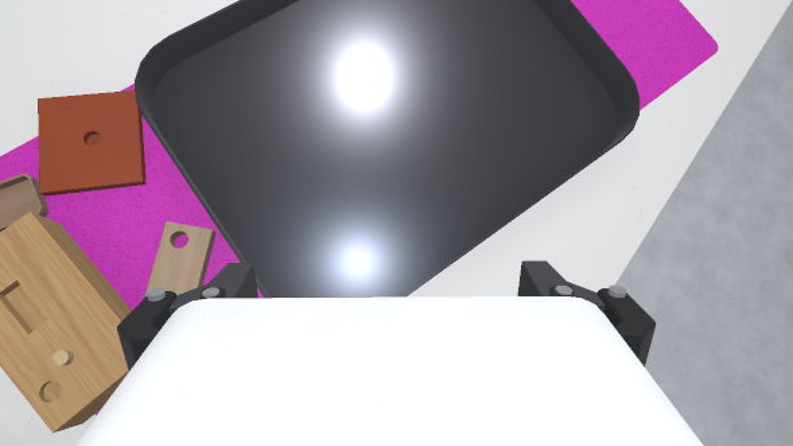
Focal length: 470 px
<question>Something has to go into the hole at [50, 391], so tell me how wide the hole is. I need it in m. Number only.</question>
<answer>0.014</answer>
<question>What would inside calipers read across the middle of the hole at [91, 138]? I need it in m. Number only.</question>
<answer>0.014</answer>
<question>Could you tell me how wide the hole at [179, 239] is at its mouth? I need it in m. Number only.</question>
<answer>0.015</answer>
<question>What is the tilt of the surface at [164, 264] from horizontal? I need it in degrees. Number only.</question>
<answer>0</answer>
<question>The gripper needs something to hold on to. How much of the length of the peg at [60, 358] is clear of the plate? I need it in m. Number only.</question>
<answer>0.008</answer>
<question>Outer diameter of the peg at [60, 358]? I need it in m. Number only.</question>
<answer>0.010</answer>
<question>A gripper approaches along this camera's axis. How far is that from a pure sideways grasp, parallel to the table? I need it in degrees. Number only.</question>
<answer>74</answer>
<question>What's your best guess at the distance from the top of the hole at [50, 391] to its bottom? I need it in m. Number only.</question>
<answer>0.005</answer>
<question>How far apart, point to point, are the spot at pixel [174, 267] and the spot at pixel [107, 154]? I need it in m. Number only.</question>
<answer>0.116</answer>
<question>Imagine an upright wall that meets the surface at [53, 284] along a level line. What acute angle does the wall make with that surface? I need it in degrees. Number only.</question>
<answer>90</answer>
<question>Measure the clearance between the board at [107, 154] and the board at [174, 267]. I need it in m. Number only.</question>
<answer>0.042</answer>
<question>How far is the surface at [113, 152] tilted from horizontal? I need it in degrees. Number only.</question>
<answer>0</answer>
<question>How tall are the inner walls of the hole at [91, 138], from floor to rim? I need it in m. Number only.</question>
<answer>0.007</answer>
